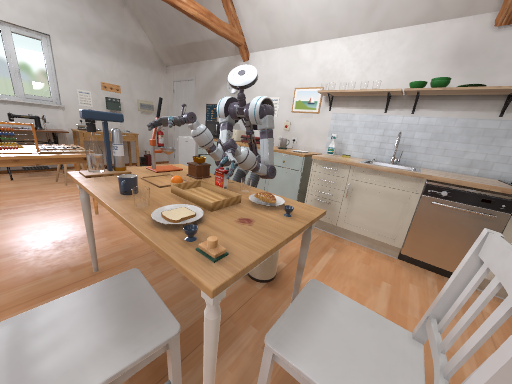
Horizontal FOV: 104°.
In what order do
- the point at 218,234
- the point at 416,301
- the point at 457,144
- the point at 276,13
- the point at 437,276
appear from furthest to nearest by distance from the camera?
the point at 276,13
the point at 457,144
the point at 437,276
the point at 416,301
the point at 218,234

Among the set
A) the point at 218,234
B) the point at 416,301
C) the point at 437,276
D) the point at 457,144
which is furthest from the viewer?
the point at 457,144

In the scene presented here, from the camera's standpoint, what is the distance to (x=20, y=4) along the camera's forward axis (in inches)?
118.75

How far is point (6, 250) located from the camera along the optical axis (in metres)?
1.61

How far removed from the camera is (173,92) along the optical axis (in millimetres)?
4823

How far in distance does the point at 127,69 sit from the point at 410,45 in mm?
4936

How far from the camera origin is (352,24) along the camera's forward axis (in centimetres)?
235.5

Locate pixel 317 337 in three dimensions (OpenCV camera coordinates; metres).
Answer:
(0.217, 0.512, 0.710)

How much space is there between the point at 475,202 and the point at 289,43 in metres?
2.86

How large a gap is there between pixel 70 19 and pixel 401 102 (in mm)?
5308

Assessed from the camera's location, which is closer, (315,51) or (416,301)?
(416,301)

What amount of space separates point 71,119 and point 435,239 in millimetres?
5723

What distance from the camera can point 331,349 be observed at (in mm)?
675

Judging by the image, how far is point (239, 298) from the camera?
1.40m

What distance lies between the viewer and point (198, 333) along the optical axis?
1.14 metres

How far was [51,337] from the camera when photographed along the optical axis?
0.62 meters

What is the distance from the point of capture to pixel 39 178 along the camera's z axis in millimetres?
3290

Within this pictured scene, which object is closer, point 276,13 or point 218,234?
point 218,234

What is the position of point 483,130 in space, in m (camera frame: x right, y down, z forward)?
(2.170, -0.587, 1.924)

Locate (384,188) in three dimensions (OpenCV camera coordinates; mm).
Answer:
(1277, -35, 2005)

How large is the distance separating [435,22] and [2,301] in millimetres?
4103

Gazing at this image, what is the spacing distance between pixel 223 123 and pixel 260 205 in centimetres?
105.2
